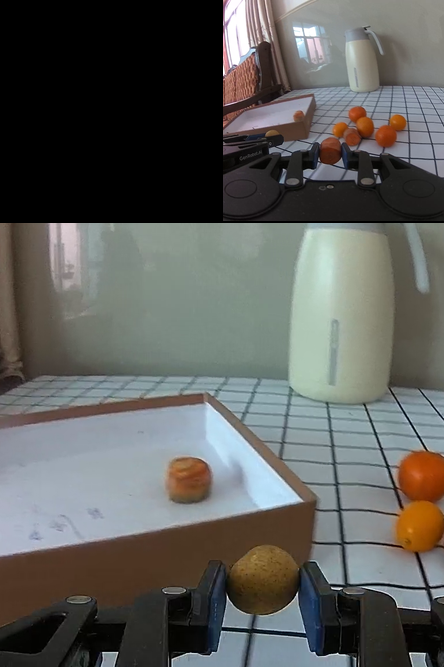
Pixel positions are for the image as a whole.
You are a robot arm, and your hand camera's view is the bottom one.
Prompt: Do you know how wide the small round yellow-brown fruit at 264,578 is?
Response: 2.5 cm

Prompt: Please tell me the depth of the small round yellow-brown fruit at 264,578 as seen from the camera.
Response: 13.6 cm

